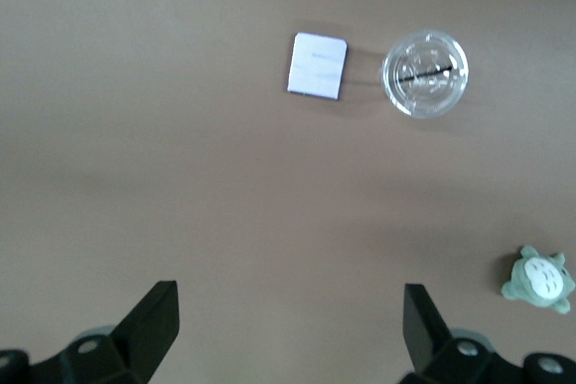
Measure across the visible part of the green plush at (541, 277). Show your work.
Actual size ≈ 10.2 cm
Endpoints: (513, 270), (574, 286)
Apparent size = √((574 - 513)² + (286 - 270)²) = 63 px
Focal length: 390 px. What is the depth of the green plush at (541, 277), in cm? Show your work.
Depth = focal length · actual size / apparent size = 390 · 10.2 / 63 = 63.1 cm
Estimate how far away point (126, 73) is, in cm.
56.3
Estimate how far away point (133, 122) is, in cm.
57.7
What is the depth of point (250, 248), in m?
0.622
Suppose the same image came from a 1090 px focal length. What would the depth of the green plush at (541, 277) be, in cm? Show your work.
Depth = focal length · actual size / apparent size = 1090 · 10.2 / 63 = 176.5 cm
